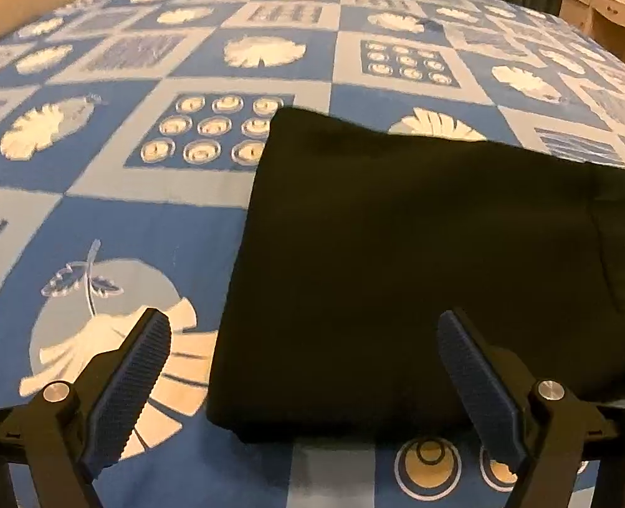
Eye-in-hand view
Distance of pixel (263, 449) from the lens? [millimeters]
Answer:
Around 171 millimeters.
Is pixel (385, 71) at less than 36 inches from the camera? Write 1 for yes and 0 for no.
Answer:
1
